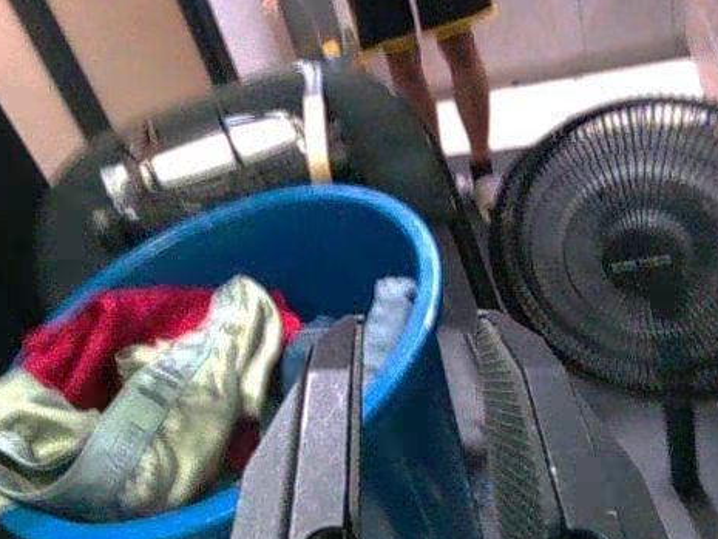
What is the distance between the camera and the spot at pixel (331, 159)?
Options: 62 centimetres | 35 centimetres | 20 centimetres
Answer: 62 centimetres
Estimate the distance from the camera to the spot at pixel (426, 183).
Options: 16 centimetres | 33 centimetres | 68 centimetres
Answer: 68 centimetres
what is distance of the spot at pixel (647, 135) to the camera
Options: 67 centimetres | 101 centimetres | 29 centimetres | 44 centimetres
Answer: 67 centimetres
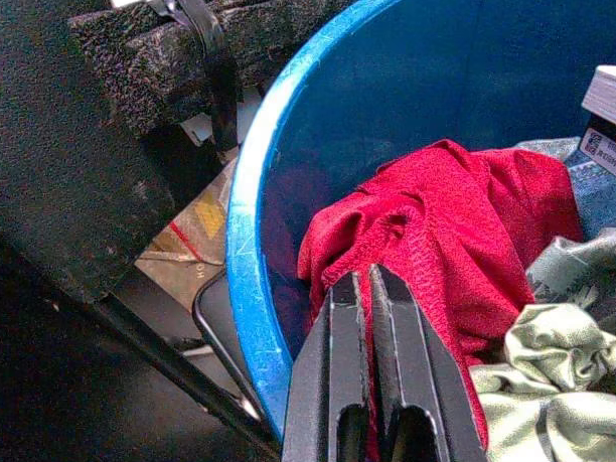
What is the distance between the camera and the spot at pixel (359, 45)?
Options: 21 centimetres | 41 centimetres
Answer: 21 centimetres
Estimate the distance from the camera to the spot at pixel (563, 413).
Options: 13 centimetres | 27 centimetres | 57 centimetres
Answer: 13 centimetres
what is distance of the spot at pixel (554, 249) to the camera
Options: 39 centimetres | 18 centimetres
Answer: 18 centimetres
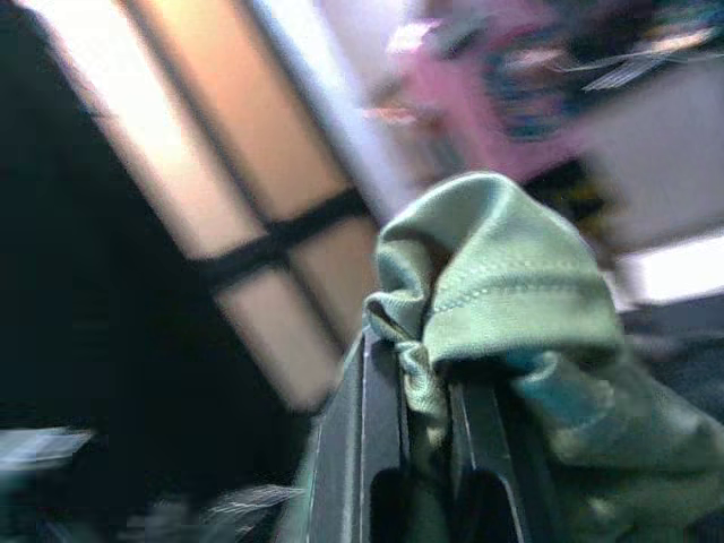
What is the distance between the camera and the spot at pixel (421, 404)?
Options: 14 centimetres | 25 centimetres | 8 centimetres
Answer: 8 centimetres
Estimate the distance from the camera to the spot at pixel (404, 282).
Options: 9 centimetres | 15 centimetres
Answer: 9 centimetres
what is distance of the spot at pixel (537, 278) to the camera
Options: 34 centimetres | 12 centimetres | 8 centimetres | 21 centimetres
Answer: 8 centimetres
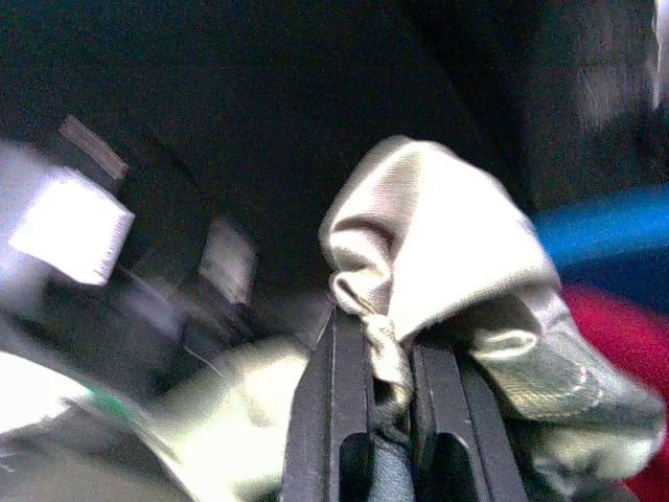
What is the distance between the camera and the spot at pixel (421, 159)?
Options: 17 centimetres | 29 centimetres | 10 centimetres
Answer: 10 centimetres
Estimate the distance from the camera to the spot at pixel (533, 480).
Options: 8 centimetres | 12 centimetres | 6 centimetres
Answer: 8 centimetres
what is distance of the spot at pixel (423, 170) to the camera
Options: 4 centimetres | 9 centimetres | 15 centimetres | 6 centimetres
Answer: 9 centimetres
